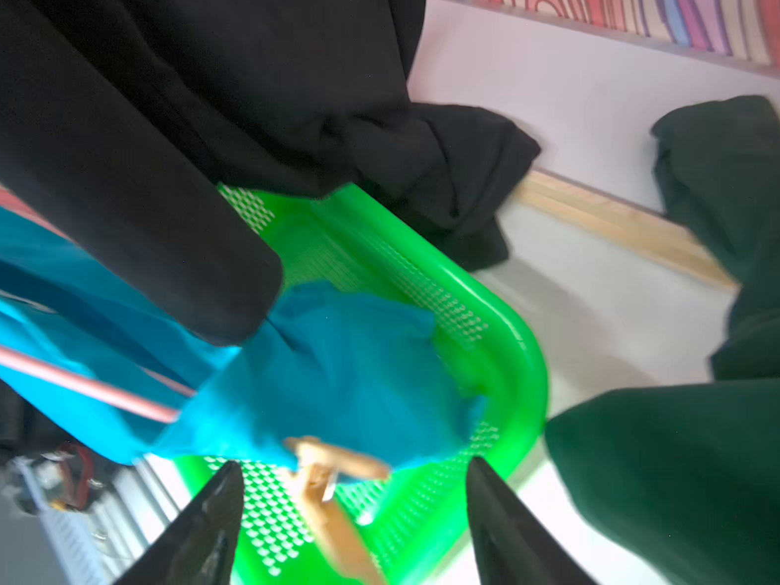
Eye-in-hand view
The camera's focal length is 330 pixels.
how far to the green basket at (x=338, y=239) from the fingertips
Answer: 31.9 centimetres
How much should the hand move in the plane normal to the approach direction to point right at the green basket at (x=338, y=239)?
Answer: left by 2.5 centimetres, down by 4.2 centimetres
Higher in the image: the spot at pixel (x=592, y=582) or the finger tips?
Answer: the finger tips
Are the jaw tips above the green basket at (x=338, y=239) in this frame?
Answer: no
